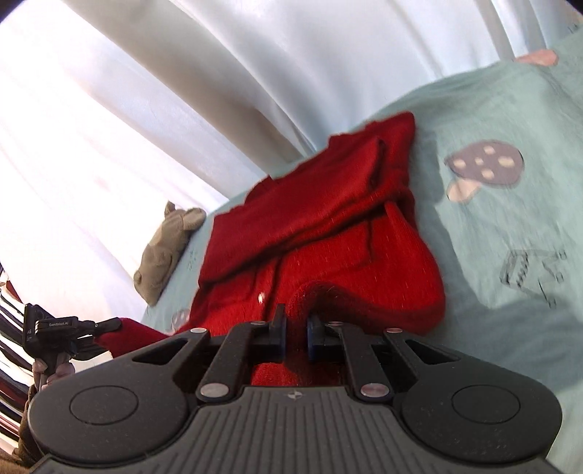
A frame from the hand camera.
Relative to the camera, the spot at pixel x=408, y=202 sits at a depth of 27.2 cm.
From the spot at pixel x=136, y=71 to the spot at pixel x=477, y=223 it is 69.5 cm.
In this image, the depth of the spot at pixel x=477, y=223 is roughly 21.9 cm.
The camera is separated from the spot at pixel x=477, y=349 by 16.5 cm.
